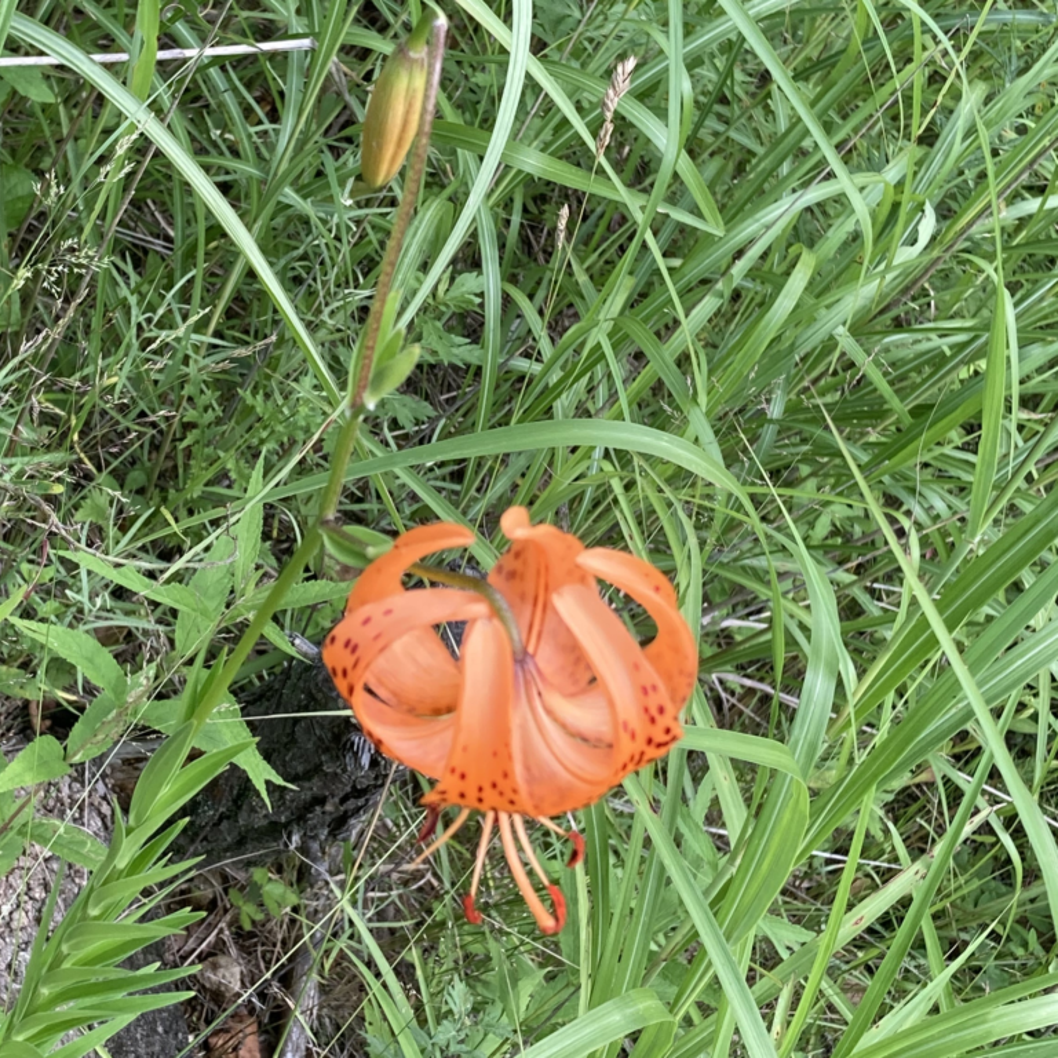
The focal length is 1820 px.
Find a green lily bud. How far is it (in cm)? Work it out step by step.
Pixel: (396, 106)
Opposite edges: (371, 188), (427, 6)
Size in pixels = √((427 − 371)² + (188 − 6)²) = 190 px
Real size ≈ 4.1 cm
Depth = focal length × real size / size in pixels = 1820 × 4.1 / 190 = 39.3 cm
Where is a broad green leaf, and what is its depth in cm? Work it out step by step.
Pixel: (77, 653)
Opposite edges: (11, 617), (126, 683)
Size in pixels = √((126 − 11)² + (683 − 617)²) = 133 px
Real size ≈ 3.7 cm
Depth = focal length × real size / size in pixels = 1820 × 3.7 / 133 = 50.6 cm
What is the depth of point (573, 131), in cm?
68.9
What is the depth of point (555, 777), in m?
0.39
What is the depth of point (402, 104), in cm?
38.8
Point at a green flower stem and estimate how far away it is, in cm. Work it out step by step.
Pixel: (354, 401)
Opposite edges: (201, 722), (445, 17)
Size in pixels = √((445 − 201)² + (722 − 17)²) = 746 px
Real size ≈ 15.5 cm
Depth = focal length × real size / size in pixels = 1820 × 15.5 / 746 = 37.8 cm
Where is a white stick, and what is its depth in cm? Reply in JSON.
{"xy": [11, 58], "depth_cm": 56.0}
